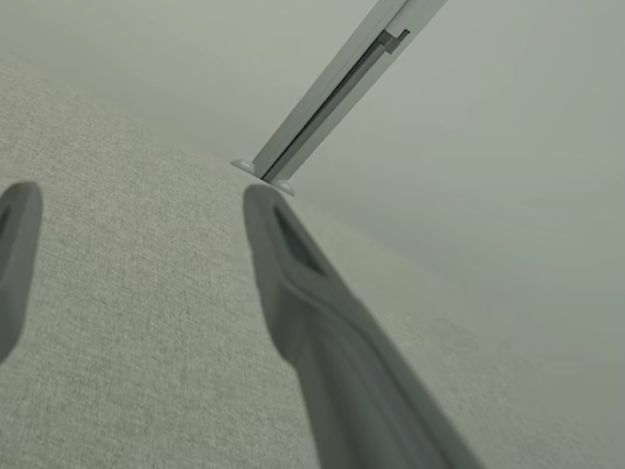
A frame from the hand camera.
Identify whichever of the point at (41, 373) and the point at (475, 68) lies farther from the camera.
the point at (475, 68)

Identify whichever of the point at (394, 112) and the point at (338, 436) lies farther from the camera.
the point at (394, 112)

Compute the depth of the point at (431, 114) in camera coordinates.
approximately 78.3 centimetres

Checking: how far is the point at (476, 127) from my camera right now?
approximately 80.6 centimetres

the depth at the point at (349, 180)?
approximately 83.4 centimetres

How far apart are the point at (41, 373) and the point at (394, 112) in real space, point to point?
approximately 65.1 centimetres

